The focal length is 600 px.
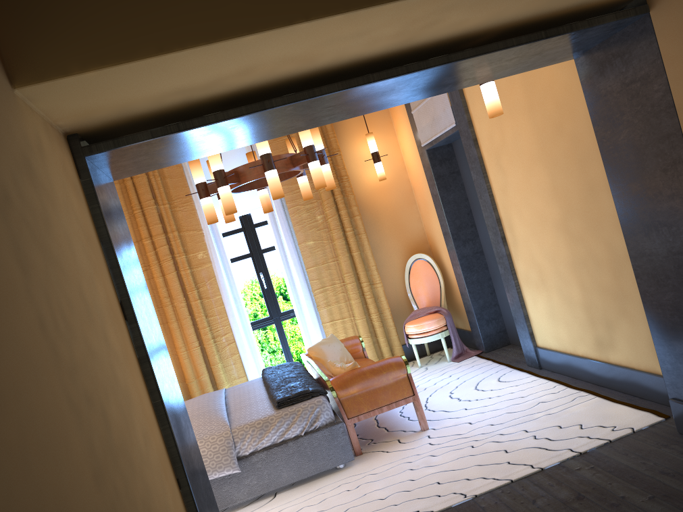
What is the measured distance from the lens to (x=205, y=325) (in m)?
6.17

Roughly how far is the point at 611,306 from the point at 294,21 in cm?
303

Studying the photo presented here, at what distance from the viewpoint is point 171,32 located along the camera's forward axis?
1719 millimetres

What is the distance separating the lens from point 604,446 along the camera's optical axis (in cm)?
336

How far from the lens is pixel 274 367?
218 inches

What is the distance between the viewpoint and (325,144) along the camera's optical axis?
6.49 meters

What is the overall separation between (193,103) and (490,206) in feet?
11.0

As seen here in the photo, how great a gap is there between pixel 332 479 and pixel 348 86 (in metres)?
2.75

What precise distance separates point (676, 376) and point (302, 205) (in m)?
4.13

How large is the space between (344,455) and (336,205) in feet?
10.1

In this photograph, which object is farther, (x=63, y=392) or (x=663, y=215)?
(x=663, y=215)

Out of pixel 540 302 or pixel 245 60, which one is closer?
pixel 245 60

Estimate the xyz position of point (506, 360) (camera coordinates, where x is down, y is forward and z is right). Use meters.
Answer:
(0.99, 5.65, 1.56)

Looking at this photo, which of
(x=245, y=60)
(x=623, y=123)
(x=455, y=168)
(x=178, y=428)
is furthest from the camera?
(x=455, y=168)

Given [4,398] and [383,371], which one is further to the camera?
[383,371]

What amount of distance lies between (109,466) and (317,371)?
10.8 feet

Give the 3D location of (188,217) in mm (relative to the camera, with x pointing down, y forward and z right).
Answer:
(-396, 6228, -1593)

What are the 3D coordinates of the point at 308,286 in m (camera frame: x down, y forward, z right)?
(0.33, 6.55, -0.36)

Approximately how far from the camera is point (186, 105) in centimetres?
225

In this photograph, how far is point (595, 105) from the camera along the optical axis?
317 cm

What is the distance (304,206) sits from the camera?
647 cm

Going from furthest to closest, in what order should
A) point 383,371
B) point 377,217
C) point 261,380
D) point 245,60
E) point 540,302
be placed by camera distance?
point 377,217 → point 261,380 → point 540,302 → point 383,371 → point 245,60

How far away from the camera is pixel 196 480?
7.86ft
